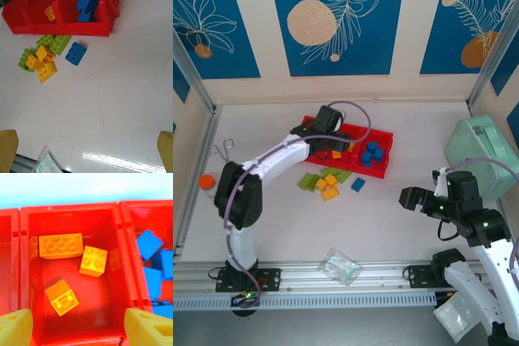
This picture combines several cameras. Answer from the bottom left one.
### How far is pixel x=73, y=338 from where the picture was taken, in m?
0.175

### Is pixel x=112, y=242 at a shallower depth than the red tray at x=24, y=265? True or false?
False

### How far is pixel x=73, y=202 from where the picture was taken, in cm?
27.3

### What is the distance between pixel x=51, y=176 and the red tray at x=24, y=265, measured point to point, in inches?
8.4

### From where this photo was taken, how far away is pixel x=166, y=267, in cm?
22.3

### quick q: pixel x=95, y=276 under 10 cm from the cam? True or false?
False

